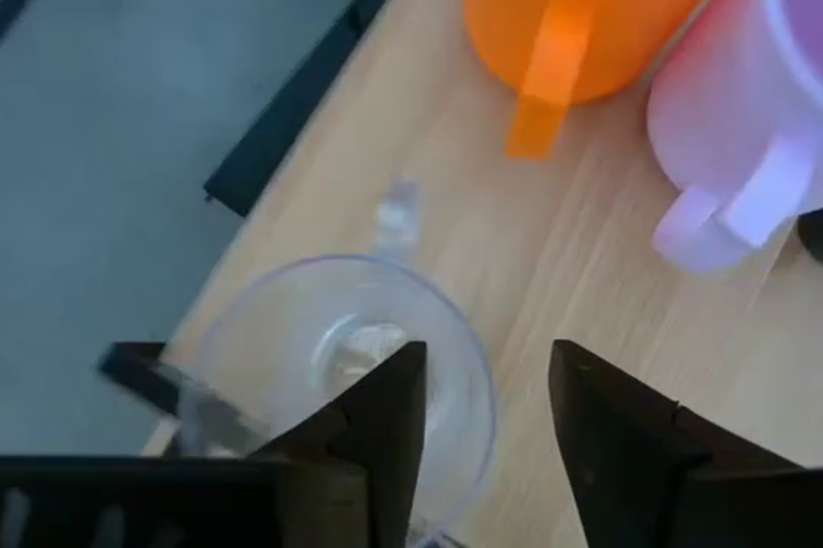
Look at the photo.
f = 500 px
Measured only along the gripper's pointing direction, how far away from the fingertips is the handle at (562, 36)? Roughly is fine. 7 cm.
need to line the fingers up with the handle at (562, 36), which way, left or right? Right.
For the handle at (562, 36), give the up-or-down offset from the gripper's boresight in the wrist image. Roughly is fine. Up by 7 cm.
